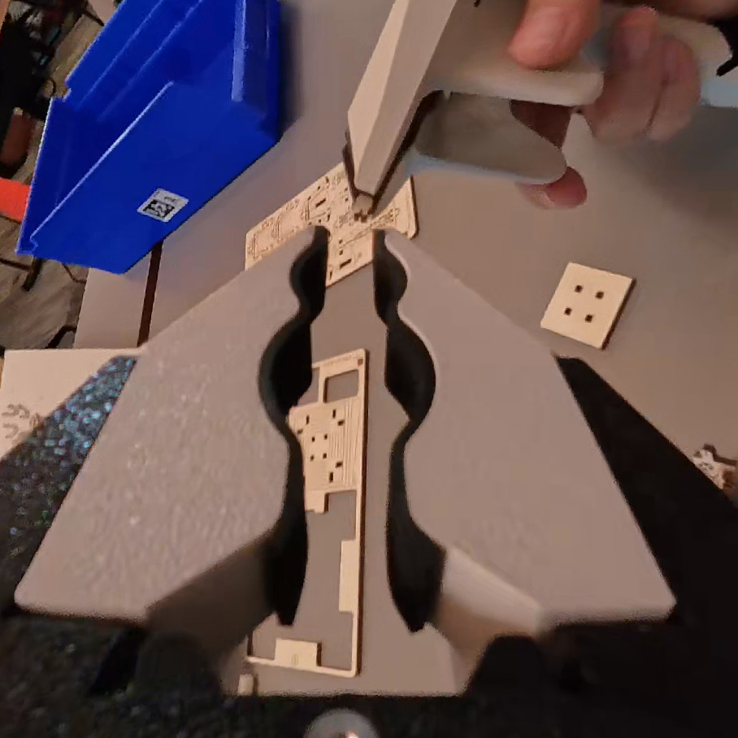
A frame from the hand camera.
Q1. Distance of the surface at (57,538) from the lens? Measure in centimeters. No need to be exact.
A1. ~7cm

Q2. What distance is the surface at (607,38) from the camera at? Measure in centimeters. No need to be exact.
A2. ~19cm

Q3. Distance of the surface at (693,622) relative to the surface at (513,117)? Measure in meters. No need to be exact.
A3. ~0.17m

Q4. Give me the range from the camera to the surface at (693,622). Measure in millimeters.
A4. ~67mm

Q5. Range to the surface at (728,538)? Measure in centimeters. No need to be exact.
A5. ~7cm

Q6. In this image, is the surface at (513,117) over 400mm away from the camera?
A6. No

